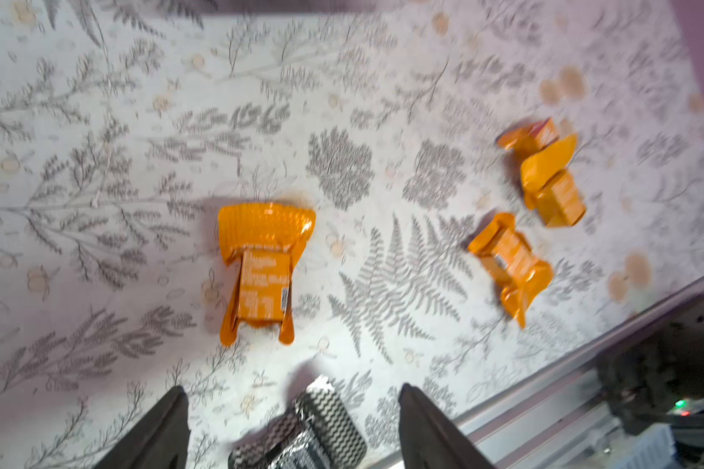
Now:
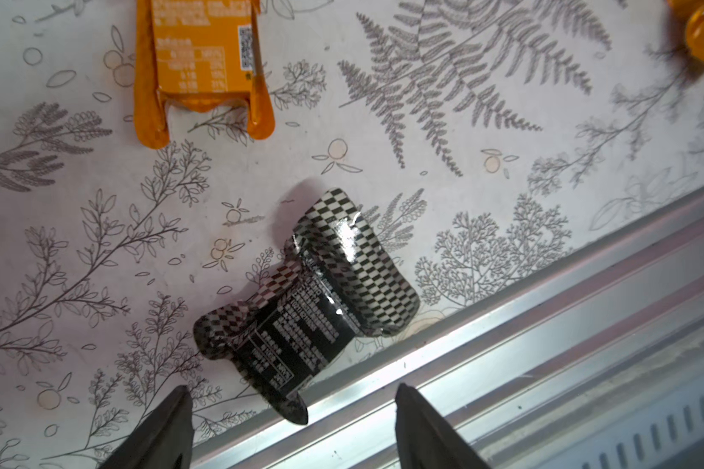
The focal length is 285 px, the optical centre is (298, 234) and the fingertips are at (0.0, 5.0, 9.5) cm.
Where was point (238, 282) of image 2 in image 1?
[255, 426]
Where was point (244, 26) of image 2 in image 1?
[285, 288]
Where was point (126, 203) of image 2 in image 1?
[195, 369]
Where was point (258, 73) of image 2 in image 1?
[288, 309]
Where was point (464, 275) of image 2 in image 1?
[394, 428]
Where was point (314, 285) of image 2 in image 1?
[305, 435]
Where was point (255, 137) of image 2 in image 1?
[283, 342]
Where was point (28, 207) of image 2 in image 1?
[133, 368]
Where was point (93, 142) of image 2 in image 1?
[184, 330]
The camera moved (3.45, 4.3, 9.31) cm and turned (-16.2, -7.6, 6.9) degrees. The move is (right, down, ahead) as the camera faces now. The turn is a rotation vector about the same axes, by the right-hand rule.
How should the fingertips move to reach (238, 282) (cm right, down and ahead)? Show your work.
Same point in image 1: (255, 426)
Lens distortion: small
Without the rotation = (255, 426) rotated by (16.2, 7.6, -6.9) degrees = (312, 326)
Shift in x = 312 - 238 = 74 px
Pixels from centre = 312 - 298 = 14 px
Depth = (focal length · move right - pixels from centre · move ahead) / shift = (285 · 3.45 - 14 · 9.31) / 74 = (983.25 - 130.34) / 74 = 852.91 / 74 = 11.5 cm
Right of the camera = (x - centre x) · depth / focal length = (238 - 298) · 11.5 / 285 = -2.4 cm
Down from the camera = (y - centre y) · depth / focal length = (282 - 234) · 11.5 / 285 = 1.9 cm
From the fingertips = (right, down, depth) - fingertips = (-2.4, 1.9, 11.5) - (0.0, 5.0, 9.5) = (-2.4, -3.1, 2.0) cm
Between the fingers? no
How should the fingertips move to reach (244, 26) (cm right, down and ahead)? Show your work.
Same point in image 1: (285, 288)
Lens distortion: small, but non-square pixels can throw off triangulation
Depth by eye ≈ 9.4 cm
Right of the camera ≈ -1.8 cm
Down from the camera ≈ -6.4 cm
From the fingertips = (right, down, depth) - fingertips = (-1.8, -6.4, 9.4) - (0.0, 5.0, 9.5) = (-1.8, -11.4, -0.1) cm
Between the fingers? no
